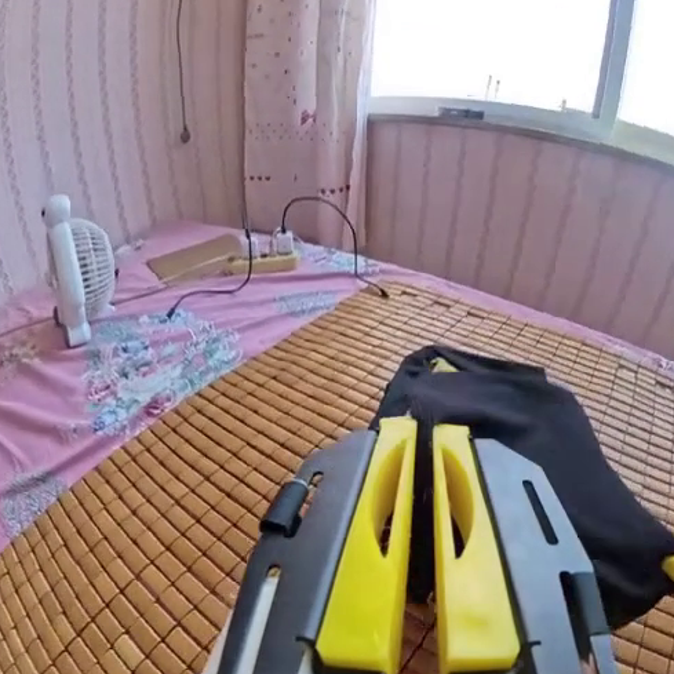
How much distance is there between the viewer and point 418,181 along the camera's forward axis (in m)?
1.680

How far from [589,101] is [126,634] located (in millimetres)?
2065

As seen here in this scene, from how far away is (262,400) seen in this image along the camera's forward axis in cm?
73.0

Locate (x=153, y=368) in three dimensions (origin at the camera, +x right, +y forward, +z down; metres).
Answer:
(-0.422, 0.858, 0.056)

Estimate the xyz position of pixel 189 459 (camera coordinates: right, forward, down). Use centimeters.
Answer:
(-25.5, 62.0, 19.3)

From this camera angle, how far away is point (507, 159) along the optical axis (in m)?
1.380

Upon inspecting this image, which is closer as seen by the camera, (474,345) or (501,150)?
(474,345)

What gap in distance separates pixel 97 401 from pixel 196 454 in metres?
0.333

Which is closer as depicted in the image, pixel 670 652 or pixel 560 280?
pixel 670 652

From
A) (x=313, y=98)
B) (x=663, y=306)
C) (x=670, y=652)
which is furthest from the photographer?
(x=313, y=98)

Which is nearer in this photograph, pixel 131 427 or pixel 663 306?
pixel 131 427

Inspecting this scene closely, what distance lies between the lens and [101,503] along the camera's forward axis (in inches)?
21.70

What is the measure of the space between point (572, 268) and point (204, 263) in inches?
54.35

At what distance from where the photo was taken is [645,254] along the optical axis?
114.1 cm

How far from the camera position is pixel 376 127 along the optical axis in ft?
5.566

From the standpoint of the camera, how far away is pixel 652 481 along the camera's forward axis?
0.459 m

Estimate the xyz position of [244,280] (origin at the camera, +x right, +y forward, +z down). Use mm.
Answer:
(-284, 1203, -176)

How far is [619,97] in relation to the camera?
1137 millimetres

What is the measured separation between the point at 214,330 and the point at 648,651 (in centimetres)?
105.2

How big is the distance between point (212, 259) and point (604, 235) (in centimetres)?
143.2

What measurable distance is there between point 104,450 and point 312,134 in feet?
5.076

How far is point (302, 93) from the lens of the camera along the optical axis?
64.46 inches

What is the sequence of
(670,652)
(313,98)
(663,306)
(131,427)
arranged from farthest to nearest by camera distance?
1. (313,98)
2. (663,306)
3. (131,427)
4. (670,652)
